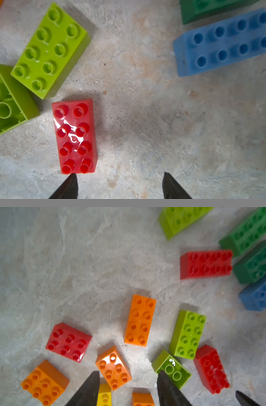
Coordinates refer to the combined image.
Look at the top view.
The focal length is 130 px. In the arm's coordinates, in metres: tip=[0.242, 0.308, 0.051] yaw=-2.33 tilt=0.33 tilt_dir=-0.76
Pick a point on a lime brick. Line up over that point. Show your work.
Lime brick: pixel (0, 98)
Going straight down, the gripper lands at: (119, 150)
Gap right in the picture ≈ -0.101 m
Gap up in the picture ≈ 0.053 m
Picture right, in the arm's axes = (cos(yaw), sin(yaw)) = (cos(-2.33), sin(-2.33)) = (-0.688, -0.725)
Picture up, in the arm's axes = (-sin(yaw), cos(yaw)) = (0.725, -0.688)
Move = gap right × picture right + gap up × picture up = -0.101 × (-0.688, -0.725) + 0.053 × (0.725, -0.688) = (0.108, 0.037) m
Goal = tip + move = (0.242, 0.308) + (0.108, 0.037) = (0.350, 0.345) m
Length of the move = √(0.108² + 0.037²) = 0.114 m
Already lined up (within 0.02 m)? 0.114 ≥ 0.02, so no
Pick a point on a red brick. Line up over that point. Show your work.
Red brick: pixel (76, 136)
Going straight down, the gripper lands at: (119, 150)
Gap right in the picture ≈ -0.038 m
Gap up in the picture ≈ 0.023 m
Picture right, in the arm's axes = (cos(yaw), sin(yaw)) = (cos(-2.33), sin(-2.33)) = (-0.688, -0.725)
Picture up, in the arm's axes = (-sin(yaw), cos(yaw)) = (0.725, -0.688)
Move = gap right × picture right + gap up × picture up = -0.038 × (-0.688, -0.725) + 0.023 × (0.725, -0.688) = (0.043, 0.012) m
Goal = tip + move = (0.242, 0.308) + (0.043, 0.012) = (0.285, 0.320) m
Length of the move = √(0.043² + 0.012²) = 0.045 m
Already lined up (within 0.02 m)? 0.045 ≥ 0.02, so no
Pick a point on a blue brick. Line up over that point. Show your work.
Blue brick: pixel (222, 41)
Going straight down, the gripper lands at: (119, 150)
Gap right in the picture ≈ 0.081 m
Gap up in the picture ≈ 0.098 m
Picture right, in the arm's axes = (cos(yaw), sin(yaw)) = (cos(-2.33), sin(-2.33)) = (-0.688, -0.725)
Picture up, in the arm's axes = (-sin(yaw), cos(yaw)) = (0.725, -0.688)
Move = gap right × picture right + gap up × picture up = 0.081 × (-0.688, -0.725) + 0.098 × (0.725, -0.688) = (0.015, -0.126) m
Goal = tip + move = (0.242, 0.308) + (0.015, -0.126) = (0.257, 0.182) m
Length of the move = √(0.015² + (-0.126)²) = 0.127 m
Already lined up (within 0.02 m)? 0.127 ≥ 0.02, so no
